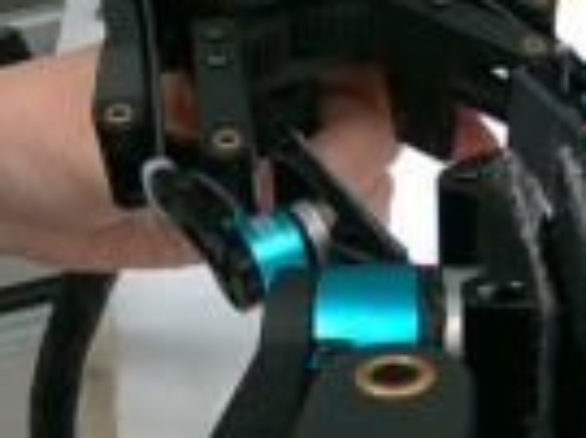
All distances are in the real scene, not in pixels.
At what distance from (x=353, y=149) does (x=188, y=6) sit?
62mm

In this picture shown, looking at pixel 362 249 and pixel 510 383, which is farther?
pixel 362 249

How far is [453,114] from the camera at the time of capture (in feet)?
0.779

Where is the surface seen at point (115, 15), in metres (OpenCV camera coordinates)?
(-0.035, -0.042, 0.207)

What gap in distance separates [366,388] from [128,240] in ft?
0.799

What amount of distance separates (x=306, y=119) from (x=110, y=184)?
76 millimetres

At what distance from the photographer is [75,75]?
28.9cm

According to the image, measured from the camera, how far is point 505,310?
0.283ft

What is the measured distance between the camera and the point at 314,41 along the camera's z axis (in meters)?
0.227

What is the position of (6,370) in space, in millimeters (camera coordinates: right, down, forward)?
(-453, 250, 1617)

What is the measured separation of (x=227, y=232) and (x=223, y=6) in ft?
0.199

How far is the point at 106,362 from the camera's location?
15.50 inches

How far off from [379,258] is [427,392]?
0.294 feet

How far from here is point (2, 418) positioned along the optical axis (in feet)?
4.995

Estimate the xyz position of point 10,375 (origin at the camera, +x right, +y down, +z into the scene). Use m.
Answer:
(-0.444, 0.255, 1.608)

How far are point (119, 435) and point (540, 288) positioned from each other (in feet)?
0.933

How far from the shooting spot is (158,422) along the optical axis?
35.3cm

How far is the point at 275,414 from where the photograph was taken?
0.278ft

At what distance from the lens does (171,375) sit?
1.228 feet
